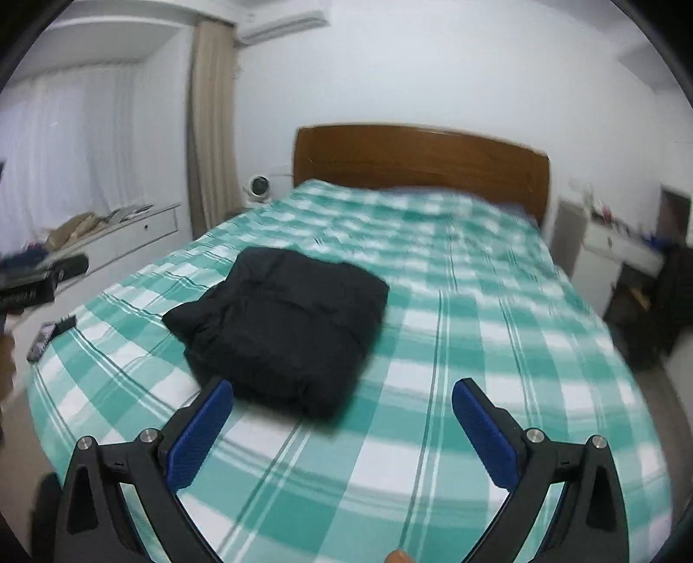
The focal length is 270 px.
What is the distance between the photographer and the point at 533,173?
1311 mm

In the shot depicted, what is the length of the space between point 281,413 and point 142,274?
0.851 meters

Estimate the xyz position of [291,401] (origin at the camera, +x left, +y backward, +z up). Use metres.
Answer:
(0.070, -0.337, -0.137)

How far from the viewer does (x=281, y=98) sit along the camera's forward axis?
1731mm

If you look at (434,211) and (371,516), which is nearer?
(371,516)

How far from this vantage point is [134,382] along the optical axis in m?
0.390

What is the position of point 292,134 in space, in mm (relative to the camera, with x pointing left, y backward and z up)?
(420, -1868, 1363)

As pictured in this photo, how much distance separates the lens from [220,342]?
1.064 ft

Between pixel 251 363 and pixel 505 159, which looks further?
pixel 505 159

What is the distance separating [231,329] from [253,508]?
0.791 feet

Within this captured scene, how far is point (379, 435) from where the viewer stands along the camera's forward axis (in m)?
0.356

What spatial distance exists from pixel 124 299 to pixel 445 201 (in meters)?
1.614

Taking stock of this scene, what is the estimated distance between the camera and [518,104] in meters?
1.177

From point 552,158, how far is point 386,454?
2.086 m

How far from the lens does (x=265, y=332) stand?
1.163 feet

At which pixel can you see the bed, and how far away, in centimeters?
(477, 347), 54.6 centimeters

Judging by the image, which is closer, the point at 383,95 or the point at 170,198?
the point at 383,95

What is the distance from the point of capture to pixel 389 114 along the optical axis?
1566 mm
